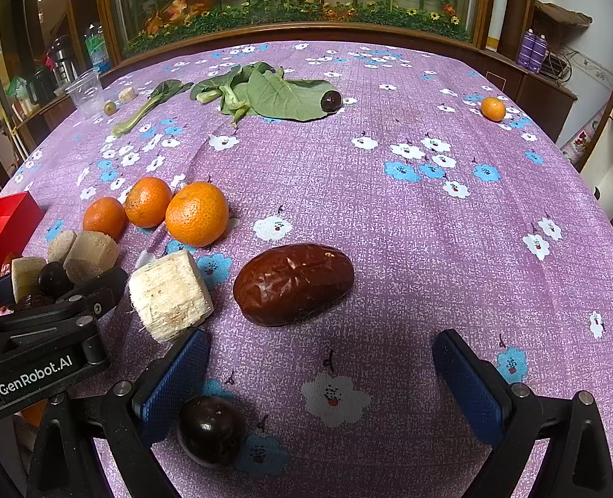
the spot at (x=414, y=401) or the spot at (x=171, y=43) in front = spot at (x=414, y=401)
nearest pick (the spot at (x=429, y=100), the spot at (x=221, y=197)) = spot at (x=221, y=197)
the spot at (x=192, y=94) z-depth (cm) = 29.6
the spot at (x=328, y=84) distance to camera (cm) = 27.8
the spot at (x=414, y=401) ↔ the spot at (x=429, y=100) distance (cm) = 31.7
